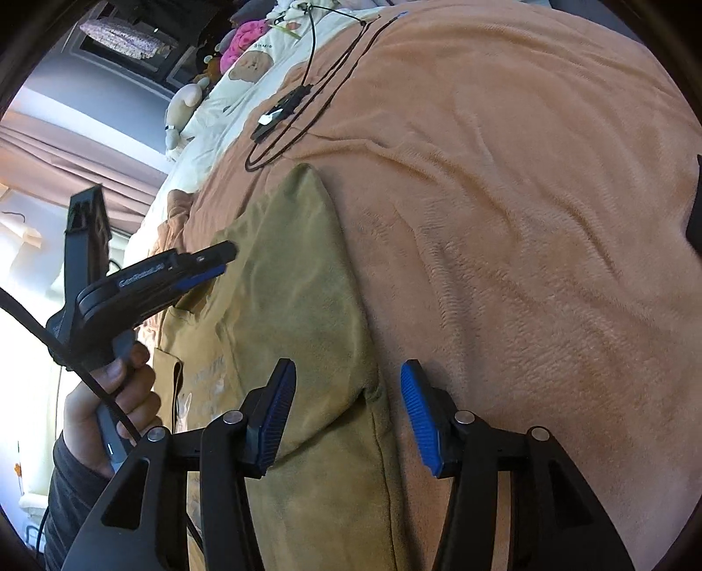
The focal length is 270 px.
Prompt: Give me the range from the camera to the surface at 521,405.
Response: approximately 0.111 meters

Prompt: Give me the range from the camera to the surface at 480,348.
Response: approximately 0.135 meters

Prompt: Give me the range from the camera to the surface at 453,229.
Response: approximately 0.165 meters

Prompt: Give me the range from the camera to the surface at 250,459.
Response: approximately 0.069 meters

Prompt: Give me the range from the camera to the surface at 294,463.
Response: approximately 0.182 meters

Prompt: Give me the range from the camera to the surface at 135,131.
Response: approximately 1.008 meters

